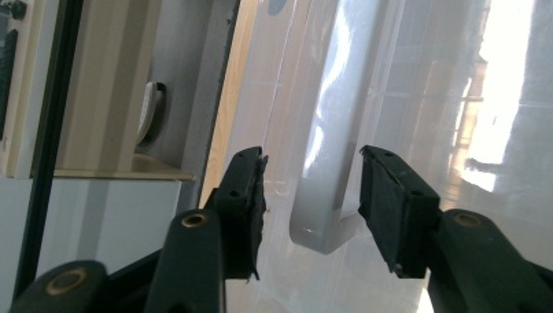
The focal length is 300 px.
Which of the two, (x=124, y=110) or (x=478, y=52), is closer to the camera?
(x=478, y=52)

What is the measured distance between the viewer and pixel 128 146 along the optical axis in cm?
132.1

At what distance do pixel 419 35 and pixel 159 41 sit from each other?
198.7cm

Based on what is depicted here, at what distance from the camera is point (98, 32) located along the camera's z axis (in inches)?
45.94

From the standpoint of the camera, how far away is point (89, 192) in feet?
3.994

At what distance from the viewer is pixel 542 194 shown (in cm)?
21.9

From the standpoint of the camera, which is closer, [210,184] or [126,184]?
[210,184]

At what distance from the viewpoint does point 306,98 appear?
377mm

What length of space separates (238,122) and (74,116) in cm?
101.6

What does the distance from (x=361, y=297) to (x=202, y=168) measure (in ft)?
4.267

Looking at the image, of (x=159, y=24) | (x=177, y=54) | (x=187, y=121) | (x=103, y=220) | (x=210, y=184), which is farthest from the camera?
(x=159, y=24)

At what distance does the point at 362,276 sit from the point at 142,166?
1450 millimetres

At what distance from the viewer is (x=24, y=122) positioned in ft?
3.415

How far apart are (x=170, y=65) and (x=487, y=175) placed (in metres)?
1.866

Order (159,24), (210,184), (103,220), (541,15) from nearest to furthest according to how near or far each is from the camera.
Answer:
(541,15) → (210,184) → (103,220) → (159,24)

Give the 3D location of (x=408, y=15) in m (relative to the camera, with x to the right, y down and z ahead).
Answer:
(0.134, -0.143, 0.297)

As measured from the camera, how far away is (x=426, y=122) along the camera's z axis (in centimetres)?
27.8

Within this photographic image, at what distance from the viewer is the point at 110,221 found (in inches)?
51.00

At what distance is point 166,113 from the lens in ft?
5.911

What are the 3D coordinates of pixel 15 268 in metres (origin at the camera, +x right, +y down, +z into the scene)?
(-0.950, 0.408, 1.101)

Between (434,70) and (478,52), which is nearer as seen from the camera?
(478,52)

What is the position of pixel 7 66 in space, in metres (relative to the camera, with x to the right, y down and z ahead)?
(-1.060, -0.355, 1.182)

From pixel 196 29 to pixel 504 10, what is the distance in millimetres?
1664
